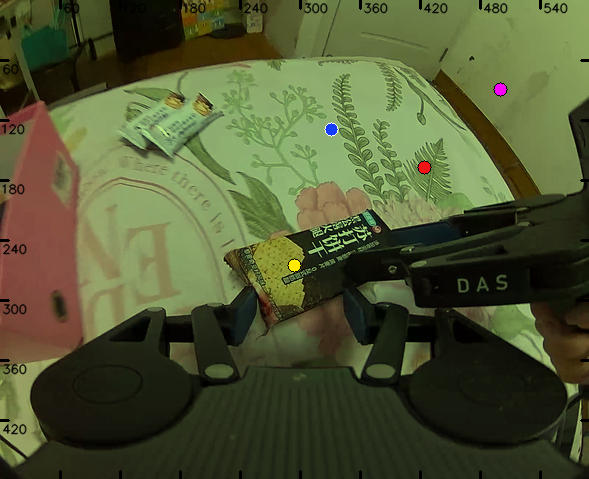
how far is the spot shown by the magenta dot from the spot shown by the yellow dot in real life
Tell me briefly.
About 163.1 cm, straight-line.
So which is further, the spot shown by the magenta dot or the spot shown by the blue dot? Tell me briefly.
Looks like the spot shown by the magenta dot.
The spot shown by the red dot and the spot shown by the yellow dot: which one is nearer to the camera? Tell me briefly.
the spot shown by the yellow dot
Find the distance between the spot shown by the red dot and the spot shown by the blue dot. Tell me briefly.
approx 12.8 cm
